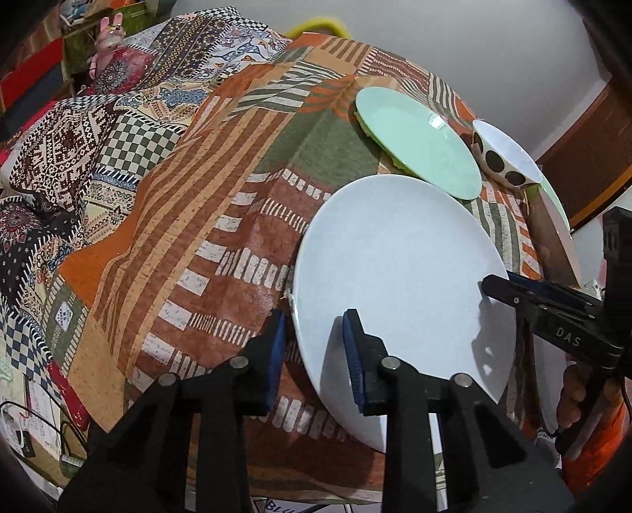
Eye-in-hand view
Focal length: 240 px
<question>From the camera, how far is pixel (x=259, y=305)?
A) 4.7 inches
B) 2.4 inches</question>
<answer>A) 4.7 inches</answer>
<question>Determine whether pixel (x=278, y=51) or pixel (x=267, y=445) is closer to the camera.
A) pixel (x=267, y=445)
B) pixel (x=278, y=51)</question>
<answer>A) pixel (x=267, y=445)</answer>
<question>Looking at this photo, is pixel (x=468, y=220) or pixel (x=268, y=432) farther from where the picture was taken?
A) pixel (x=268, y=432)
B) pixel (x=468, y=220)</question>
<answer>B) pixel (x=468, y=220)</answer>
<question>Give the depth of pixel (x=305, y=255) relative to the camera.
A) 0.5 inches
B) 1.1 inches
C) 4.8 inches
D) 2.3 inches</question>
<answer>C) 4.8 inches</answer>
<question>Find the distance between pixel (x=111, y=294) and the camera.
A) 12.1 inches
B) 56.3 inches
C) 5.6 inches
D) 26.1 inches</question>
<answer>C) 5.6 inches</answer>
